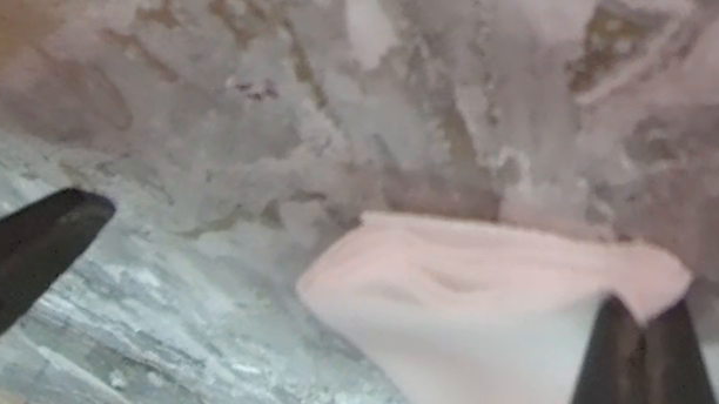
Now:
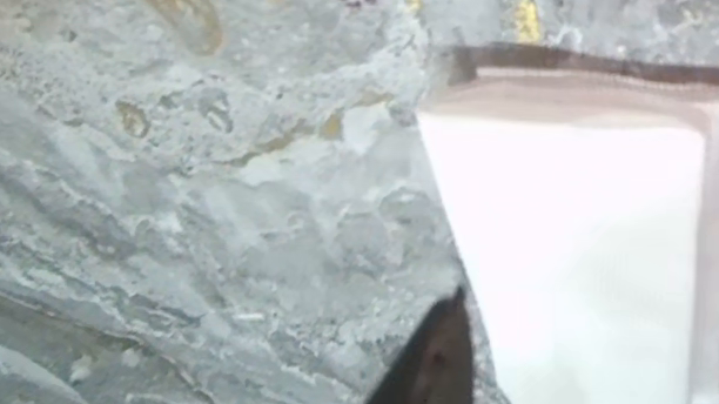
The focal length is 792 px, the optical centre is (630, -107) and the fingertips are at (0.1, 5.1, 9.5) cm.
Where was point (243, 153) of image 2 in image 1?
[192, 227]
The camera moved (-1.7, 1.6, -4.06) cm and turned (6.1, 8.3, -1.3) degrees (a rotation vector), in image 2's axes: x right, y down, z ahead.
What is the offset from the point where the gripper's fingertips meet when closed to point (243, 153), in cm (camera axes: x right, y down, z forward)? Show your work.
In image 1: (192, 227)
Lens distortion: small
With the camera's turn undone = (192, 227) rotated by (-6.1, -8.3, 1.3) degrees = (-14, 360)
Disparity in x = -14 − 243 = -257 px
Pixels from centre = -14 − 630 = -644 px
Depth = (focal length × move right − pixels from centre × move ahead) / disparity = (792 × (-1.7) − (-644) × (-4.06)) / (-257) = (-1346.4 − 2614.64) / (-257) = -3961.04 / (-257) = 15.4 cm
Right of the camera ≈ -7.5 cm
Down from the camera ≈ 4.7 cm
Offset = (right, down, depth) − fingertips = (-7.5, 4.7, 15.4) − (0.1, 5.1, 9.5) = (-7.6, -0.4, 5.9) cm
Is that point where the fingertips would close? no
